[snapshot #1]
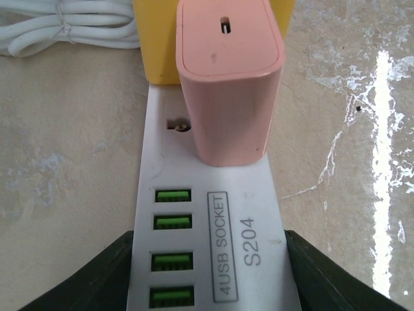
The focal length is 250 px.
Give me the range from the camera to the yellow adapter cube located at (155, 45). 97 millimeters
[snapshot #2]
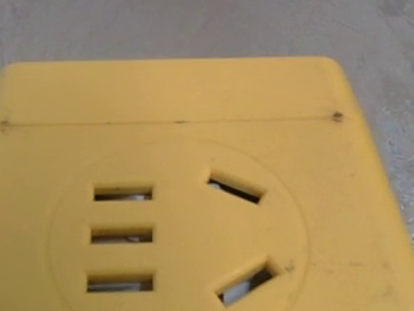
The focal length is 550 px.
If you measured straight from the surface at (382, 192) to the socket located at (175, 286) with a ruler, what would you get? 29 millimeters
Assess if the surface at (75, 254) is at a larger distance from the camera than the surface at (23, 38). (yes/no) No
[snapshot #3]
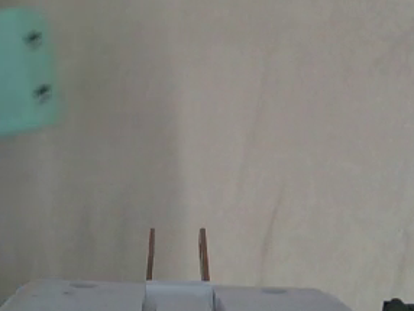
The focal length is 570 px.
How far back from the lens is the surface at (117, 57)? 196 millimeters
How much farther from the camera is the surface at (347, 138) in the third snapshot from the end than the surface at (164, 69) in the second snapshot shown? 68 millimeters
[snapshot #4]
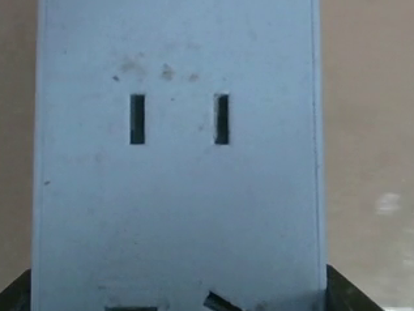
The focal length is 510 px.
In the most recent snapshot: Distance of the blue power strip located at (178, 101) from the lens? 77 millimeters
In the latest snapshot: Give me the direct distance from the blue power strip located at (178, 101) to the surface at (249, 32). 15 millimeters
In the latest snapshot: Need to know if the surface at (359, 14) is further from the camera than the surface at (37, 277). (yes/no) Yes
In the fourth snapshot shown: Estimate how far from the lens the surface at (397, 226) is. 131 millimeters
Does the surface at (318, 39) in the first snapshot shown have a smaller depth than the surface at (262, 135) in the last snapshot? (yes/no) No
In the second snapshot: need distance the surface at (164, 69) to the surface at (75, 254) 34 millimeters
